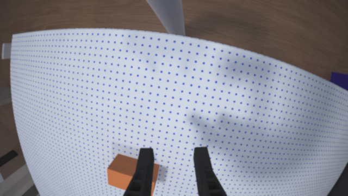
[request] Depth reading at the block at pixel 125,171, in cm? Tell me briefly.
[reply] Around 18.0 cm.
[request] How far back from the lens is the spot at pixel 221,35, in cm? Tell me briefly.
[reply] Close to 88.9 cm.
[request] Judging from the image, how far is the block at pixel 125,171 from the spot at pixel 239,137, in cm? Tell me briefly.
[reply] It comes to 15.7 cm.
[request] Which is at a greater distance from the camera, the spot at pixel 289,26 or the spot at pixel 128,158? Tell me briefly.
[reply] The spot at pixel 289,26 is further away.
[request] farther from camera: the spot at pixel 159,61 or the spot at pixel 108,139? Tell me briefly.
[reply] The spot at pixel 108,139 sits farther back.
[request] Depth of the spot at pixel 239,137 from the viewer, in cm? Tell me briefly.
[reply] I'd estimate 19.0 cm.
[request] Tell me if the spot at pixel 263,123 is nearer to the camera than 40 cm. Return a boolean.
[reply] true
